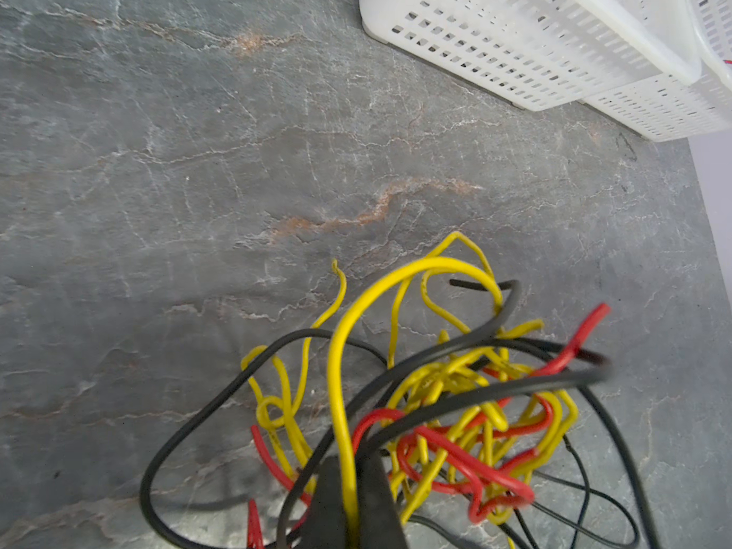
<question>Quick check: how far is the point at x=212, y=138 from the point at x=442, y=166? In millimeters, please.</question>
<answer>157</answer>
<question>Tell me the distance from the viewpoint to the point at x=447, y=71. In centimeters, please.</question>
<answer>28.7</answer>
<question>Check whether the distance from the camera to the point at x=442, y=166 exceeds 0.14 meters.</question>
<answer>yes</answer>
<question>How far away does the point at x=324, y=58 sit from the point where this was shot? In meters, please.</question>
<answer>0.221</answer>
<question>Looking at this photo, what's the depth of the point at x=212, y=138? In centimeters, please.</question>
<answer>17.2</answer>
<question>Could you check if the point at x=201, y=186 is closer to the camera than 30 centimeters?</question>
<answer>yes</answer>
